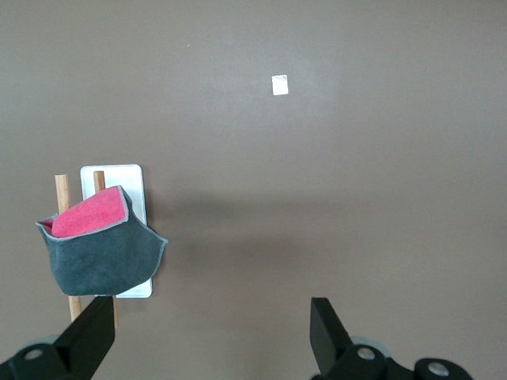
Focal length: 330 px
(1) Which direction and how far sideways to align the fingertips with the cloth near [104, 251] (centimetres)? A rough figure will do.
Solution: Close to 18 centimetres left.
(2) Does pointing the jaws straight at the small white tag require an upward or a downward shift in the gripper camera image?
Solution: Up.
(3) how much left or right till im lined up with the small white tag
I need it in centimetres. A rough figure will do.
Solution: It comes to 8 centimetres right.
(4) find the forward offset of the small white tag from the fingertips along the approach axis
I need it in centimetres. A rough figure will do.
Solution: 39 centimetres in the pointing direction.
